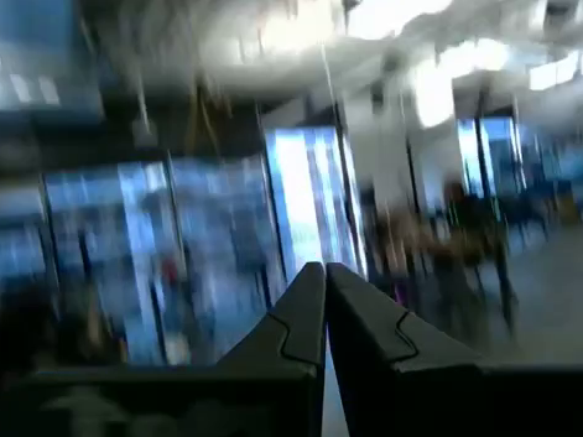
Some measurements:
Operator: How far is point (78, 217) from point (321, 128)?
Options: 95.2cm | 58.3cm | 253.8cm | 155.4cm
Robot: 253.8cm
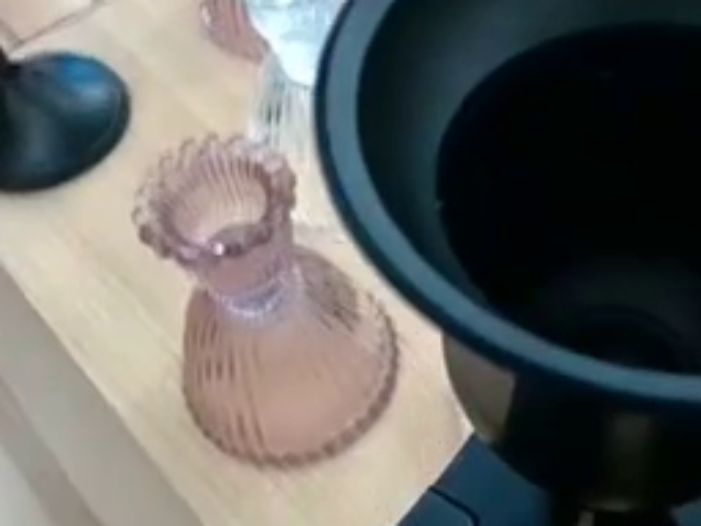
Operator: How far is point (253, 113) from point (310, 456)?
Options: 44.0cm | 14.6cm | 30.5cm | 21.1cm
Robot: 14.6cm
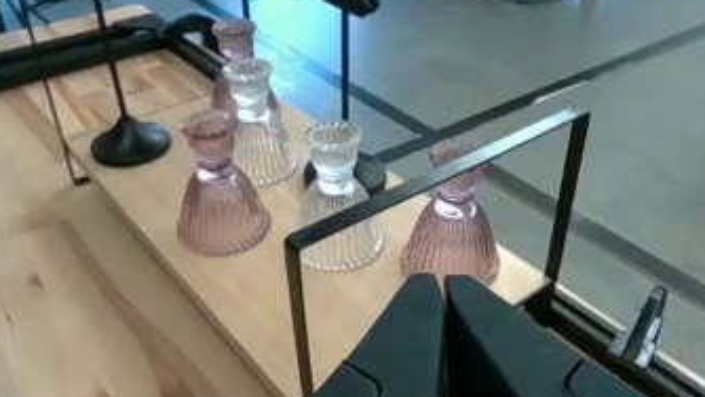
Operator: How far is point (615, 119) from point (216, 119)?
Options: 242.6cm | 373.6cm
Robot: 242.6cm
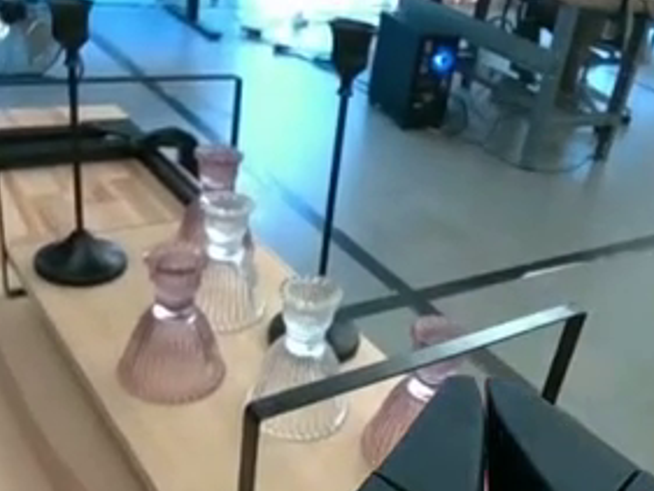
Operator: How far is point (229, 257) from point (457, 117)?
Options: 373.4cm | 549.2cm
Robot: 373.4cm
